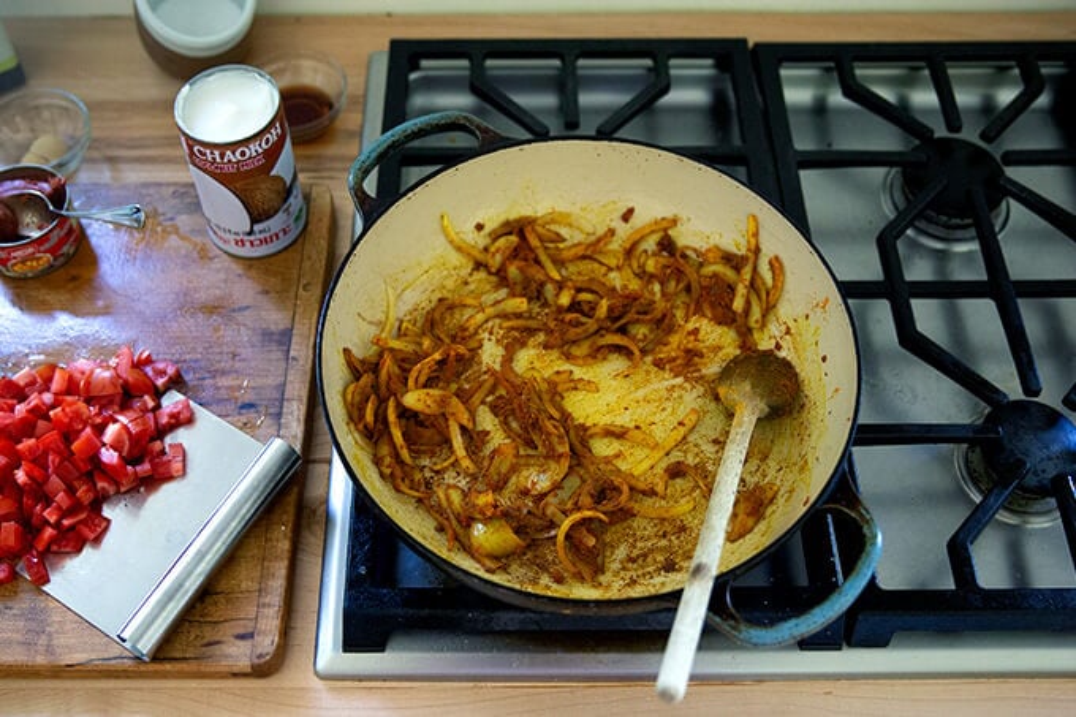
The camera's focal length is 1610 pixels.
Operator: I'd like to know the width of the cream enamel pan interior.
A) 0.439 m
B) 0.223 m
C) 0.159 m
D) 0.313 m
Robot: D
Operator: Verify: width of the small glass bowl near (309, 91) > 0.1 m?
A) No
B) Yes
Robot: A
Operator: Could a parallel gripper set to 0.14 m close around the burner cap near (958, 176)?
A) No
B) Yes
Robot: B
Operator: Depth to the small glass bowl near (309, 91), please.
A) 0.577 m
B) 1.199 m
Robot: B
